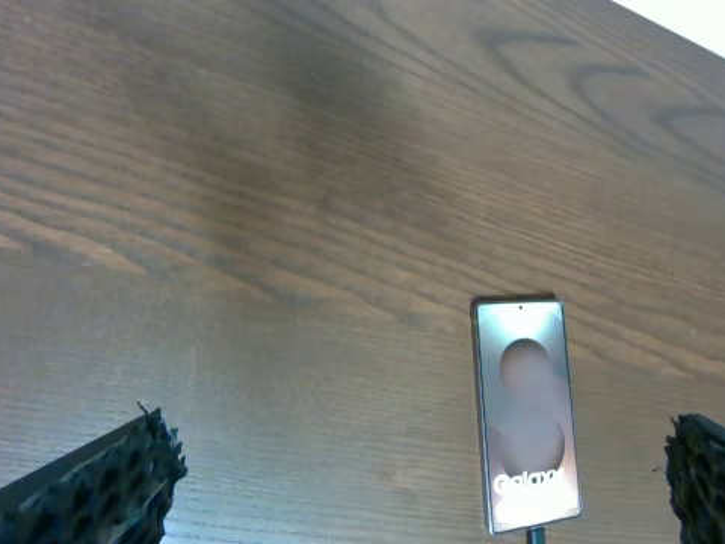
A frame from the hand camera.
how far the phone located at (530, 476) from gripper fingers
29.3 cm
